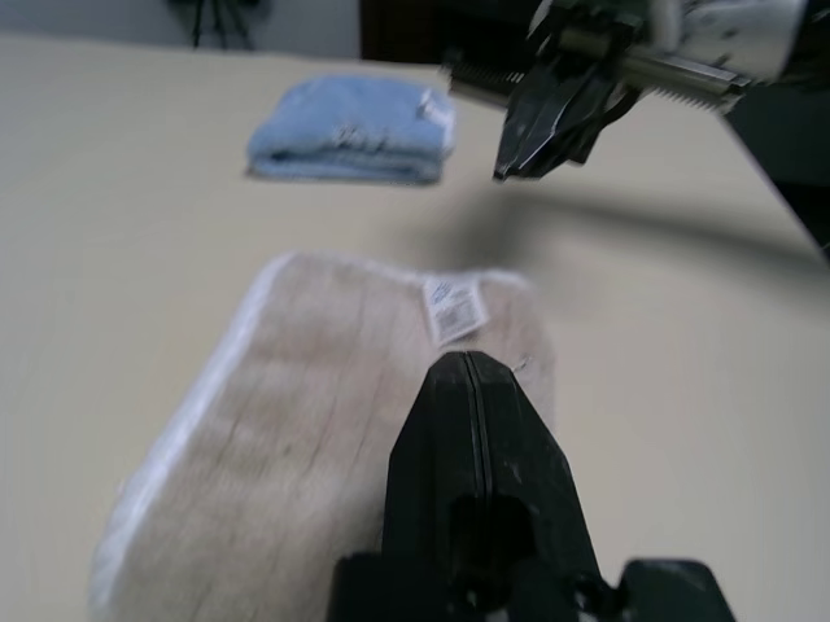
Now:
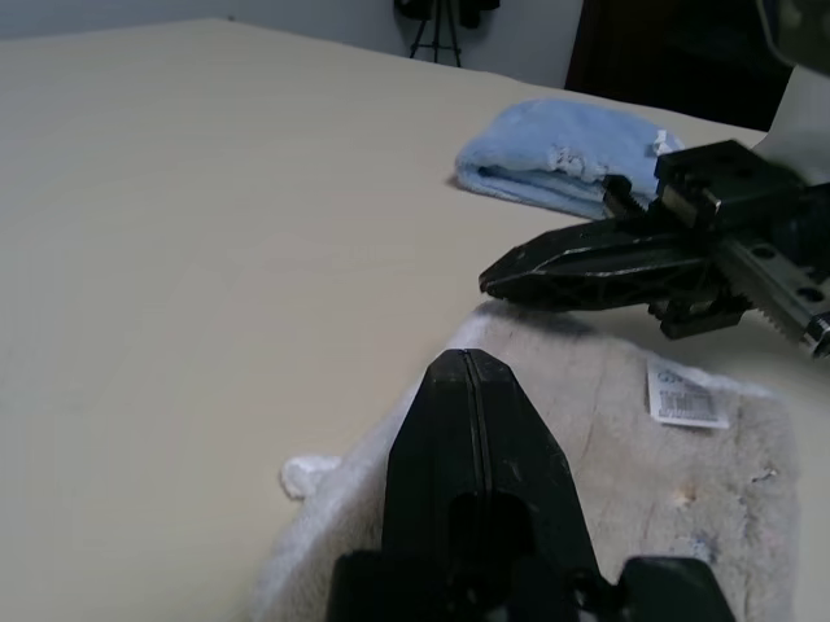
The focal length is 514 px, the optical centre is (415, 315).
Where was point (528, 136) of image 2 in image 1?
[310, 117]
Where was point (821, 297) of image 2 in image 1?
moved
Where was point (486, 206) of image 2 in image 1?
[287, 190]
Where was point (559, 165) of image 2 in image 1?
[342, 141]
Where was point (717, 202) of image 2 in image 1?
moved
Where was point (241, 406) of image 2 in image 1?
[67, 438]
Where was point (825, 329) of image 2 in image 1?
moved
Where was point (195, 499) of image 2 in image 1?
[34, 540]
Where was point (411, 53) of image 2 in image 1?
[195, 40]
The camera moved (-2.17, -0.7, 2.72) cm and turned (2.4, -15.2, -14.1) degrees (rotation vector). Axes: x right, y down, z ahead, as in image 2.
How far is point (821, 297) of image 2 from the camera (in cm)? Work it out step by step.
Match in image 1: it moved, so can't triangulate
Depth by eye ≈ 15.1 cm
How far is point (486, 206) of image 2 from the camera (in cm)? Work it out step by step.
Match in image 1: (287, 190)
Lens distortion: small
With the camera's turn undone = (287, 190) rotated by (-2.4, 15.2, 14.1) degrees = (455, 205)
Parallax in x = 455 − 486 = -31 px
Pixels from centre = 455 − 415 = 40 px
Depth = (focal length × move right − pixels from centre × move ahead) ÷ parallax = (514 × (-2.17) − 40 × 2.72) ÷ (-31) = (-1115.38 − 108.8) ÷ (-31) = -1224.18 ÷ (-31) = 39.5 cm
